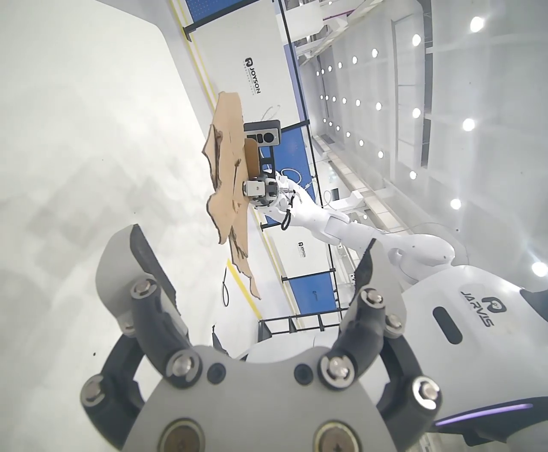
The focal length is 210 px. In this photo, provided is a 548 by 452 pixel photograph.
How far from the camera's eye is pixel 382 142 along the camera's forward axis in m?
5.275

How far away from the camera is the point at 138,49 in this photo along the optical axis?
1.235ft

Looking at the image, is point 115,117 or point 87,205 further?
point 115,117

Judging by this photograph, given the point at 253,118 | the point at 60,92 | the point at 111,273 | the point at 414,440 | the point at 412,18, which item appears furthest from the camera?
the point at 412,18

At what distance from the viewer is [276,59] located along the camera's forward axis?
2.384 meters

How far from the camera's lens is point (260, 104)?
8.769ft

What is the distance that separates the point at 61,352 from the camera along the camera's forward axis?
17.0 centimetres

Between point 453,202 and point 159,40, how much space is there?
17.461ft

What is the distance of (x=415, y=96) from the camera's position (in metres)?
3.992

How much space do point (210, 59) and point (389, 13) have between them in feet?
13.878

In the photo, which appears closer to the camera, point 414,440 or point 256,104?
point 414,440

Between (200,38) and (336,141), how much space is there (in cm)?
555.4

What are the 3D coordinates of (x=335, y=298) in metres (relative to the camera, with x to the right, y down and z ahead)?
(1.482, 1.389, 4.103)

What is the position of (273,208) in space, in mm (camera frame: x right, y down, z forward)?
(26, -46, 444)

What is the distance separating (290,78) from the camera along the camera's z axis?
98.85 inches

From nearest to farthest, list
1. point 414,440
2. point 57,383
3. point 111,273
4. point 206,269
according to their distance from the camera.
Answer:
1. point 414,440
2. point 111,273
3. point 57,383
4. point 206,269

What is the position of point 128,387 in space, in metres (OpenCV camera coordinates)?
(-0.046, 0.054, 0.066)

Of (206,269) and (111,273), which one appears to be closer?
(111,273)

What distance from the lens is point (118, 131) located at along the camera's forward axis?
0.980 ft

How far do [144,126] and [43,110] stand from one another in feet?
0.575

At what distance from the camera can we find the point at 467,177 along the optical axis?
11.469 ft

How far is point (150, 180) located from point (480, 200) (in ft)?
16.661

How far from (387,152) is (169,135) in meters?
6.191
